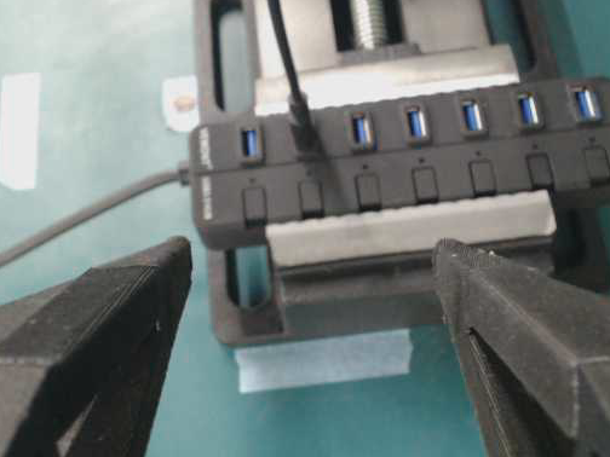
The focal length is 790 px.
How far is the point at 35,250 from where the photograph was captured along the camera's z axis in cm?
35.0

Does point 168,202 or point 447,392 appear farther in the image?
point 168,202

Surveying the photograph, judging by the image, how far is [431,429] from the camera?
1.001 ft

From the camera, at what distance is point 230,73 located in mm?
380

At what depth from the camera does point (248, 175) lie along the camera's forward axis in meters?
0.29

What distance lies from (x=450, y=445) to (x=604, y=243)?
0.10 metres

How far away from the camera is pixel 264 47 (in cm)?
34.6

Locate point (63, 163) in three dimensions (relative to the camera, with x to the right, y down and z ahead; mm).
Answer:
(-112, -30, 366)

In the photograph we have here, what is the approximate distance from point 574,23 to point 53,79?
9.91 inches

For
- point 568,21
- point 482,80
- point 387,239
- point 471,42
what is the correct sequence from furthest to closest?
1. point 568,21
2. point 471,42
3. point 482,80
4. point 387,239

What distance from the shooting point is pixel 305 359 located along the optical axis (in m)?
0.32

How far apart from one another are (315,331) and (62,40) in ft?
0.66

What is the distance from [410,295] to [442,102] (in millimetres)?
75

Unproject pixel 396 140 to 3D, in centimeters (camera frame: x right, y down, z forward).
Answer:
(3.4, -3.3, 29.3)

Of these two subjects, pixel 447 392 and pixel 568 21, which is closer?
pixel 447 392

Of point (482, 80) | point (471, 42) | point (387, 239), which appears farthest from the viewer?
point (471, 42)

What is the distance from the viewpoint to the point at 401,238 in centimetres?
27.8

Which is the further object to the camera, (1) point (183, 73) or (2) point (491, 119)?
(1) point (183, 73)

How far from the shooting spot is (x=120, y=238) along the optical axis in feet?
1.14

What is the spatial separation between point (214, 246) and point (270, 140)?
0.147 ft

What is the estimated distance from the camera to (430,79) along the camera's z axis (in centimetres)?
30.3

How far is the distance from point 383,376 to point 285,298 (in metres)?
0.06

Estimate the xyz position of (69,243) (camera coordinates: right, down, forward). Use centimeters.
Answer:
(-10.5, 0.7, 35.0)
